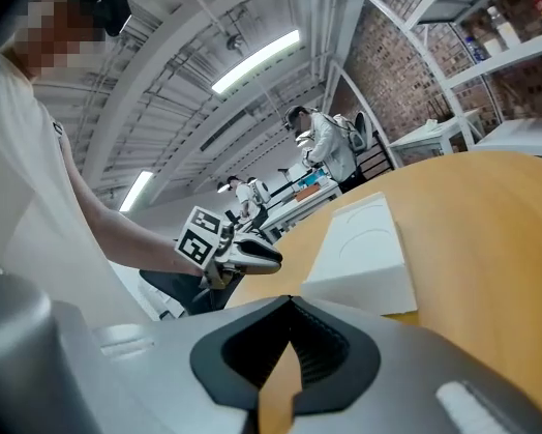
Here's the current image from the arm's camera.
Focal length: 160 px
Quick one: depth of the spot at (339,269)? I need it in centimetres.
It's roughly 17.9 cm from the lens.
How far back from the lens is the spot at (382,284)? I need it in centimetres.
About 13.5 cm.
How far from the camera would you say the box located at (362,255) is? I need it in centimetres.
I'd estimate 17.4 cm.
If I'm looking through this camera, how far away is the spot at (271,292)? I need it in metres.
Roughly 0.373 m from the viewpoint.
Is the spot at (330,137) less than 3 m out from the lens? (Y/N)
Y.
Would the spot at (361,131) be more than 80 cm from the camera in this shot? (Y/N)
Y.
